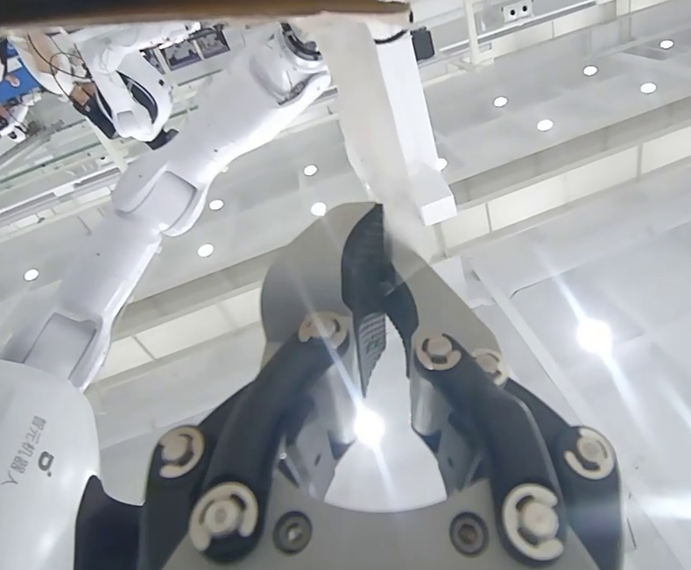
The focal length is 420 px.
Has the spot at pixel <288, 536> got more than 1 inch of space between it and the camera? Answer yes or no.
Yes
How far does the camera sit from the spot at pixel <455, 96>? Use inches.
The depth of the spot at pixel <455, 96> is 234.0 inches.
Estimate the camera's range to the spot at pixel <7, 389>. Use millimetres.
The distance between the lens and the spot at pixel <7, 389> is 476 millimetres.
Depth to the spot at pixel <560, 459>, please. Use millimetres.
From where the picture was taken, the spot at pixel <560, 459> is about 72 millimetres away.
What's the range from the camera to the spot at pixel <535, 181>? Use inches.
In camera coordinates, the spot at pixel <535, 181> has a depth of 207.6 inches.
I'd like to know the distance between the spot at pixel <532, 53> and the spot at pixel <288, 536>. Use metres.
distance from the spot at pixel <532, 53> to the spot at pixel <288, 536> is roughly 7.115 metres
